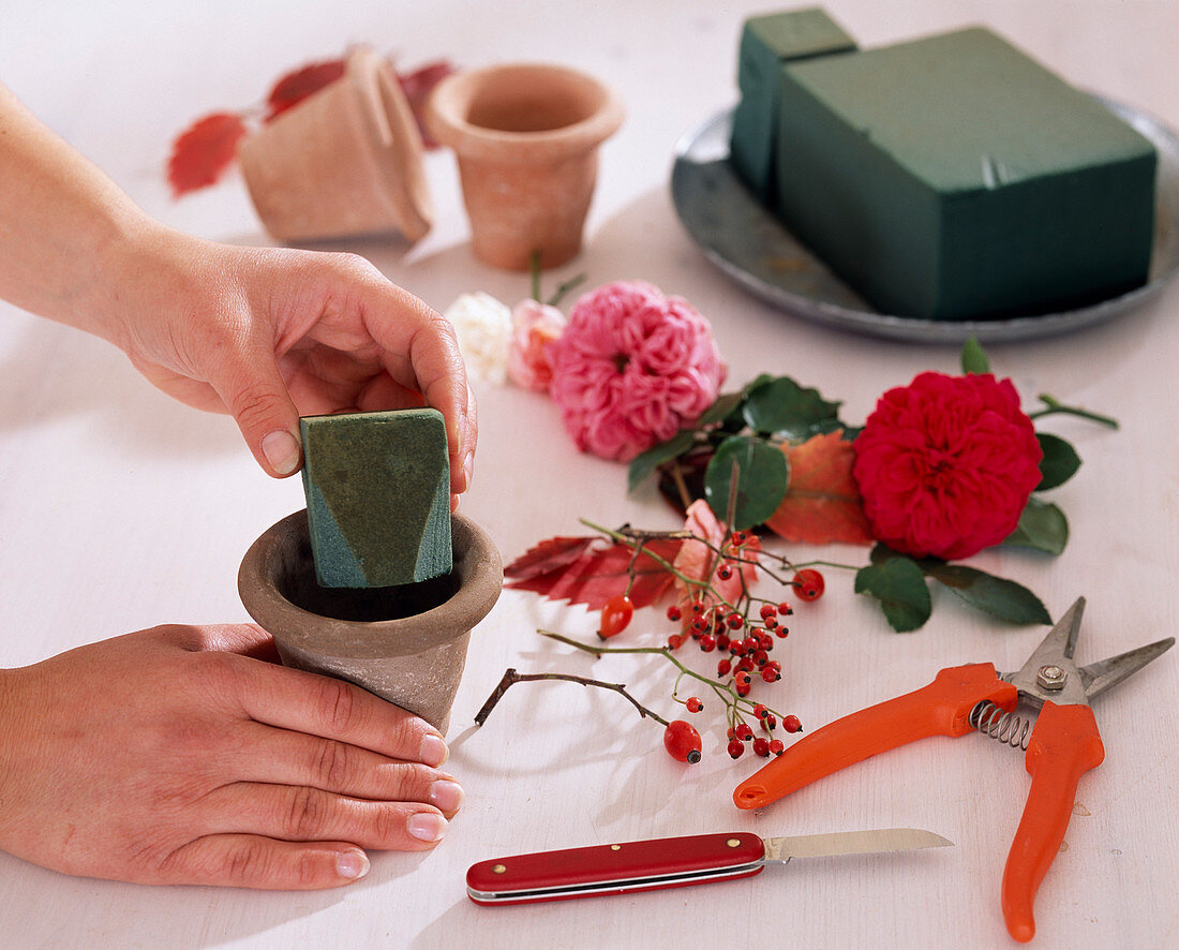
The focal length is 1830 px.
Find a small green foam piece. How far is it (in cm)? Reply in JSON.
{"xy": [765, 83], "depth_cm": 82.1}
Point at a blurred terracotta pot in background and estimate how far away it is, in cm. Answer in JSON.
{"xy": [525, 156], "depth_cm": 75.7}
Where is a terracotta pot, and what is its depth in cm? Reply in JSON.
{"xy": [374, 619], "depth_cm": 57.8}
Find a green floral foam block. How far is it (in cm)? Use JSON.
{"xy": [964, 180], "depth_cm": 71.7}
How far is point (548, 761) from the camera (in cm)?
57.9
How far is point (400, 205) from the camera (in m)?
0.803
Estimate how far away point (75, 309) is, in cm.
63.5
